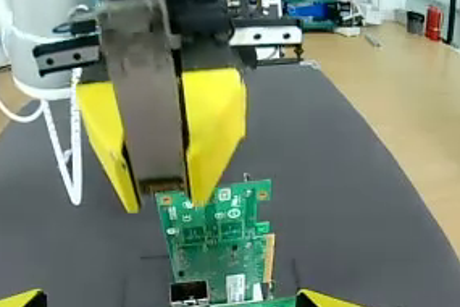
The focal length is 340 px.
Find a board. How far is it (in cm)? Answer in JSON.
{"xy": [221, 248], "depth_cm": 21.2}
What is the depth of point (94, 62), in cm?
16.1
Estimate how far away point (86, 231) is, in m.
0.385
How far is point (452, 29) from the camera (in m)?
2.843
